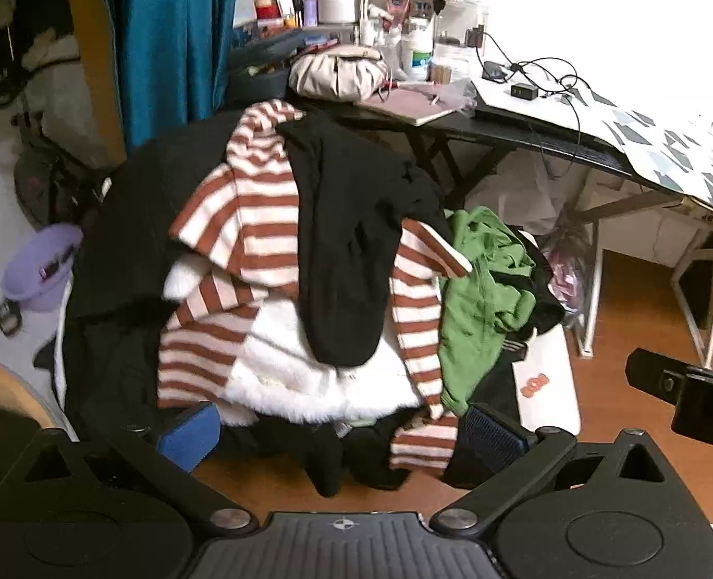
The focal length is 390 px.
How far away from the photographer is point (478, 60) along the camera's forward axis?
900mm

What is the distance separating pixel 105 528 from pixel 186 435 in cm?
5.7

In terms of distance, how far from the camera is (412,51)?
2.732 feet

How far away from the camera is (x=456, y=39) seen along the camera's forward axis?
2.853 ft

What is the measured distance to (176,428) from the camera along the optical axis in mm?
97

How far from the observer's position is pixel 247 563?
46mm

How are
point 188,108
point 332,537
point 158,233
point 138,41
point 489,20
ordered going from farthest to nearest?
point 489,20
point 188,108
point 138,41
point 158,233
point 332,537

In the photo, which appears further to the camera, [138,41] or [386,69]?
[386,69]

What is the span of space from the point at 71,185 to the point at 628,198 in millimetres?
2149

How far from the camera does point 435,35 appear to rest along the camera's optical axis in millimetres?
871

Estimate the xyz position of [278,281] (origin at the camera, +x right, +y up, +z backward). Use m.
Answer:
(-0.068, 0.007, -0.329)

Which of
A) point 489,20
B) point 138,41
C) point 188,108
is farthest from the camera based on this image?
point 489,20

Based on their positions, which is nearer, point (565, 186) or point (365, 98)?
point (365, 98)

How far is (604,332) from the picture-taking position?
1176 mm

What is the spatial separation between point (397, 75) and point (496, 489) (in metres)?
0.986

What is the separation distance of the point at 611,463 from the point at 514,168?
1.071m

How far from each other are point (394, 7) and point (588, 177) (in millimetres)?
757

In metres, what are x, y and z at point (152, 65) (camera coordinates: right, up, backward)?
(-0.392, 0.451, -0.589)

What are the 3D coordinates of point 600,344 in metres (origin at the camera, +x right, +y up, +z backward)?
(0.855, -0.178, -1.148)

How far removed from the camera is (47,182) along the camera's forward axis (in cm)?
126.7

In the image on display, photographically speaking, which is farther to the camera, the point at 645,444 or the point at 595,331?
the point at 595,331

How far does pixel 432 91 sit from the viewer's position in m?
0.804

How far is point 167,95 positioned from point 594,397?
55.25 inches
